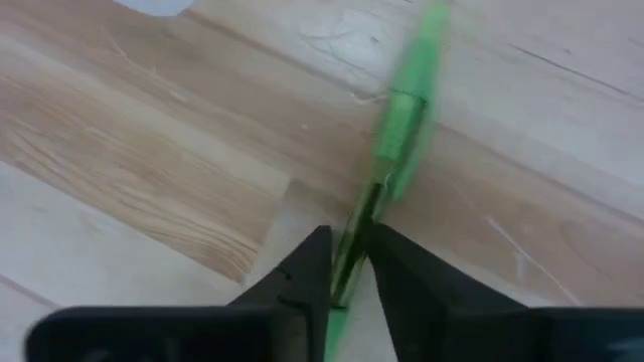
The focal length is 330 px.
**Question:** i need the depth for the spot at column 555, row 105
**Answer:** 0.087 metres.

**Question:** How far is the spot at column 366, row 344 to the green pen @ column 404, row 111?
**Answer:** 0.072 metres.

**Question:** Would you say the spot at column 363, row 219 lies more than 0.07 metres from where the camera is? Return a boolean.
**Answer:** True

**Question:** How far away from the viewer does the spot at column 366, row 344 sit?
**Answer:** 0.103 metres.

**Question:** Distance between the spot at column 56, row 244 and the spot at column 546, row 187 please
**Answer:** 0.152 metres.

